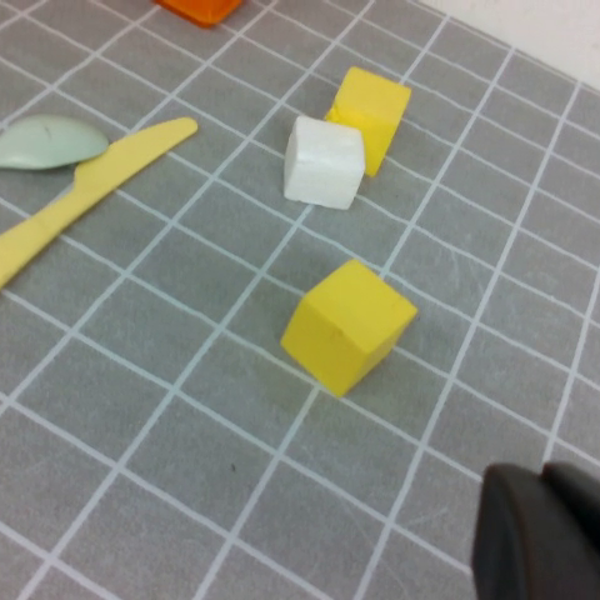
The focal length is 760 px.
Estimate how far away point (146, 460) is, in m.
0.284
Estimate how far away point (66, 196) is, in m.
0.346
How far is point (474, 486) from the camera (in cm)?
30.8
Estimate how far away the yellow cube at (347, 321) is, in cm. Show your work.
Real size ≈ 4.8 cm
Edge pixels: (306, 367), (385, 282)
Size in pixels = √((385 − 306)² + (367 − 282)²) = 116 px
Depth = focal length × real size / size in pixels = 760 × 4.8 / 116 = 31.4 cm
